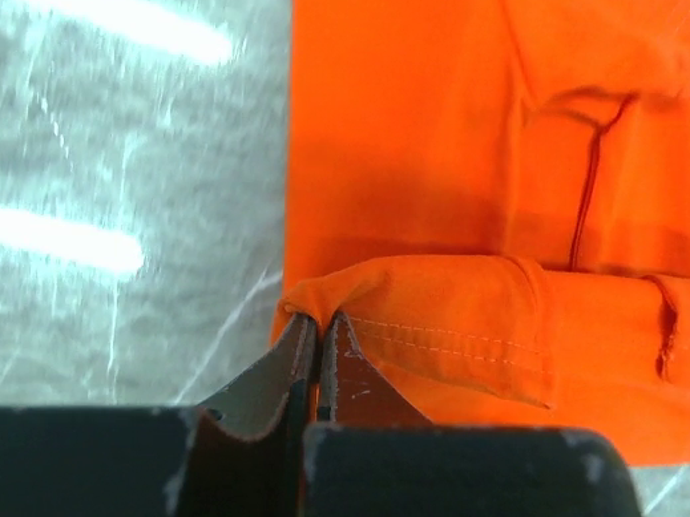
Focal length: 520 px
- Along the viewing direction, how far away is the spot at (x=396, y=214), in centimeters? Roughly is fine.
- ~22 cm.
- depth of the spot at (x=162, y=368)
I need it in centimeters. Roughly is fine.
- ~22 cm.
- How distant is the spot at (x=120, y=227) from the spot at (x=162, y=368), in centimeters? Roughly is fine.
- ~6 cm.
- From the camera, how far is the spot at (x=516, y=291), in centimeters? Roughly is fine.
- ~19 cm.
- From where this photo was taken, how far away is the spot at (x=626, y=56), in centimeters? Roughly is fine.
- ~21 cm.
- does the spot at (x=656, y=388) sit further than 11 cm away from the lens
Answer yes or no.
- Yes.
